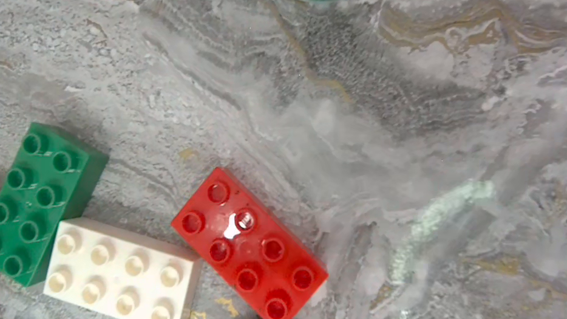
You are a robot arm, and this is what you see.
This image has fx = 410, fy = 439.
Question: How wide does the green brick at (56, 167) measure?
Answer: It measures about 3.3 cm.

